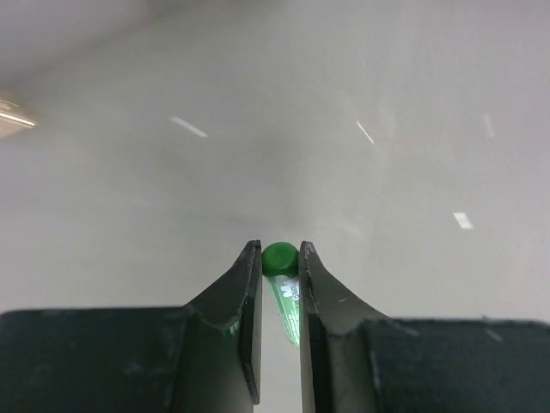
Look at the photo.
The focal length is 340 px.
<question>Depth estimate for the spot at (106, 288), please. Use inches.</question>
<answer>Roughly 10.2 inches from the viewpoint.</answer>
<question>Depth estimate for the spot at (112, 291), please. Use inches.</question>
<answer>Roughly 10.2 inches from the viewpoint.</answer>
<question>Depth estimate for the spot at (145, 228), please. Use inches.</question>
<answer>Roughly 9.3 inches from the viewpoint.</answer>
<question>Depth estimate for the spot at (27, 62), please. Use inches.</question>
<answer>Roughly 7.7 inches from the viewpoint.</answer>
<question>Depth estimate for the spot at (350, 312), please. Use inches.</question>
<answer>Roughly 2.9 inches from the viewpoint.</answer>
